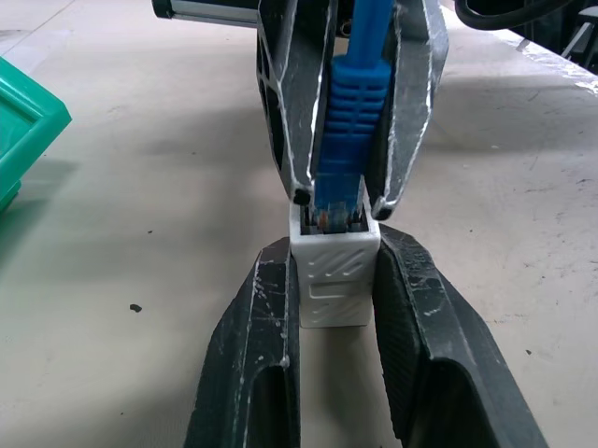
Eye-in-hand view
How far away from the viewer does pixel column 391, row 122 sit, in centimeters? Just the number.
6.8
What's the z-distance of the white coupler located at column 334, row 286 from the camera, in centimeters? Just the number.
8.9
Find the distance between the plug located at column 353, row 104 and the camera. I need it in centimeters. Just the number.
6.8
